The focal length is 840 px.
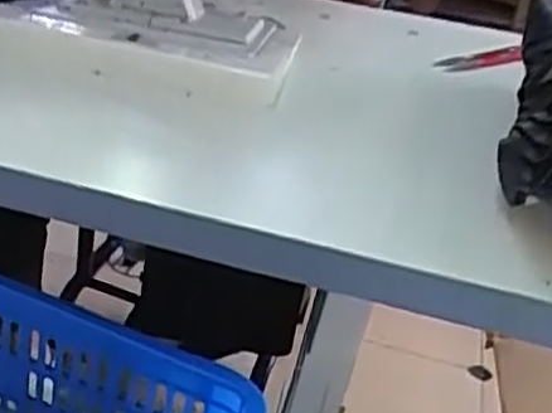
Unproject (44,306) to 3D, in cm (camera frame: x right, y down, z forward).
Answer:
(-21.1, 9.1, 74.5)

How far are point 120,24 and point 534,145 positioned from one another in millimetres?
444

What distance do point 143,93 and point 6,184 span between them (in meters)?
0.242

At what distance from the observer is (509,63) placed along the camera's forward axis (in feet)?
3.071

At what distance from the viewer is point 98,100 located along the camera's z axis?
0.842 metres

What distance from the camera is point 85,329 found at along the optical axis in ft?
2.412

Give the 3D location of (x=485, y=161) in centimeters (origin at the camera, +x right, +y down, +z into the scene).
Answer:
(20.6, -4.2, 90.5)

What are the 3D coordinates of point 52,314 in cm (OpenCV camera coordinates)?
(-20.4, 9.8, 74.5)

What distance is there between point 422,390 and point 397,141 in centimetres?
77.6

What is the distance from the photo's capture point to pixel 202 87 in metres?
0.795

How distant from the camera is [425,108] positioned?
0.860 m

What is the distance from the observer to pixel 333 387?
0.820m

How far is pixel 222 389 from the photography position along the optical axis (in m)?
0.713

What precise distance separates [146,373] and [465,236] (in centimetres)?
42.2

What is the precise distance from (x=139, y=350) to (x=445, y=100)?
1.249 ft

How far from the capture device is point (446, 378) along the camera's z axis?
1.566 m

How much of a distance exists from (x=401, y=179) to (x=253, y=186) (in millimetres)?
153

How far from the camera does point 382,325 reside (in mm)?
1548
